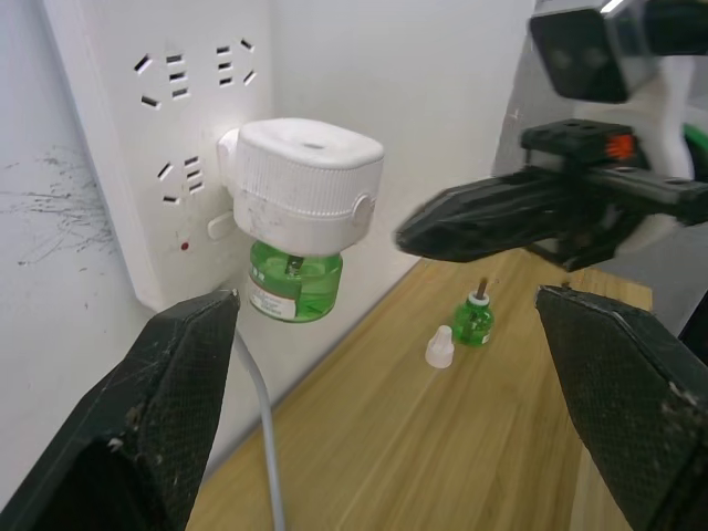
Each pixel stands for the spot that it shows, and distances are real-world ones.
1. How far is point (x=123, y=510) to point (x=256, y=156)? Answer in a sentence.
Between point (x=123, y=510) and point (x=256, y=156), the distance is 4.9 inches.
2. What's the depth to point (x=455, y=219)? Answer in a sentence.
The camera sees point (x=455, y=219) at a depth of 6.5 inches.
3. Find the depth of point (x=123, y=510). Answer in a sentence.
The camera is separated from point (x=123, y=510) by 2.4 inches.
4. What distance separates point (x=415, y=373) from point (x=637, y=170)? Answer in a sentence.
Point (x=415, y=373) and point (x=637, y=170) are 11.5 inches apart.
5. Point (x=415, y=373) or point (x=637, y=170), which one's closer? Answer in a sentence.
Measured from the camera, the closer of point (x=637, y=170) and point (x=415, y=373) is point (x=637, y=170).
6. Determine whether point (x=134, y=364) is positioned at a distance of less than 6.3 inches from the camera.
Yes.
